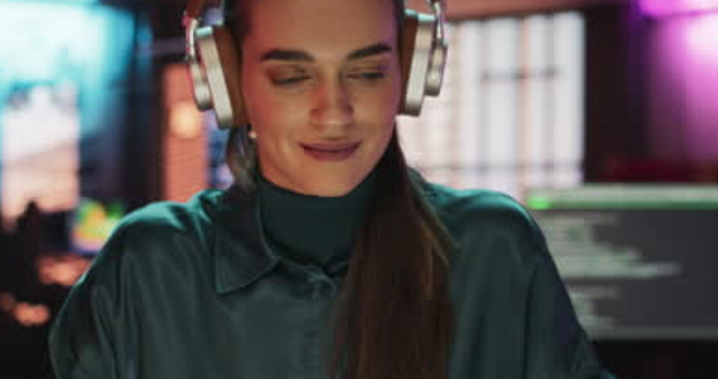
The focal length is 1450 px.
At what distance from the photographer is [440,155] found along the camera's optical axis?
11.4 meters

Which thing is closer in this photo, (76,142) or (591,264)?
(591,264)

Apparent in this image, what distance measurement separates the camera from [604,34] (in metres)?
10.5

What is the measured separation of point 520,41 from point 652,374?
731 centimetres

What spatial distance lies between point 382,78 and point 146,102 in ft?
30.4

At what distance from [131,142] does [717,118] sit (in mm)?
4196

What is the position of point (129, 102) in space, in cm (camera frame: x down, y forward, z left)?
(-63, 1047, 165)

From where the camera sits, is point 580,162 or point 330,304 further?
point 580,162

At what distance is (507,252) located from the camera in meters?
1.53

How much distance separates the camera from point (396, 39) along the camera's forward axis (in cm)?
147

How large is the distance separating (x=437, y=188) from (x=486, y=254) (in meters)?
0.09

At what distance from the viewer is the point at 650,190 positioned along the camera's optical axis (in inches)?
148

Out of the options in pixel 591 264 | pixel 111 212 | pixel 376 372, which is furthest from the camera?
pixel 111 212

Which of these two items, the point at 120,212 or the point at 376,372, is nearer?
the point at 376,372

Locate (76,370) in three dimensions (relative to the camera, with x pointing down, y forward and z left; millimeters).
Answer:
(181, 1443, 283)

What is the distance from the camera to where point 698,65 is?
414 inches

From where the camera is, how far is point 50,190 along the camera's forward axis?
398 inches

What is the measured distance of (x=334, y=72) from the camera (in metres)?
1.40

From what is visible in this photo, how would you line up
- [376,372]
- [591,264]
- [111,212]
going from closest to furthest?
1. [376,372]
2. [591,264]
3. [111,212]

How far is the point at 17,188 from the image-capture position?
9949 millimetres

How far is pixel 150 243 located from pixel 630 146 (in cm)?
926

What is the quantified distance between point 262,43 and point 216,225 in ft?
0.69

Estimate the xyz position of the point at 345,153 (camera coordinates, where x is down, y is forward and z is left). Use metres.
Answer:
(-0.03, 1.41, 0.01)
